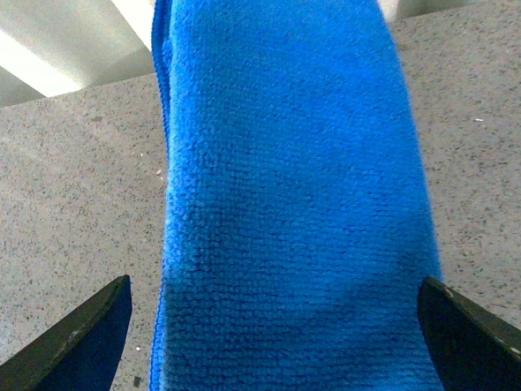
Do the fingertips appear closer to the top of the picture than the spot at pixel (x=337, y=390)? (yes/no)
Yes
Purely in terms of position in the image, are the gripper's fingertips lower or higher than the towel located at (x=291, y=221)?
Lower
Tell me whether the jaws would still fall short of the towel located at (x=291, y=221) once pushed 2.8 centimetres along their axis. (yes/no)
No
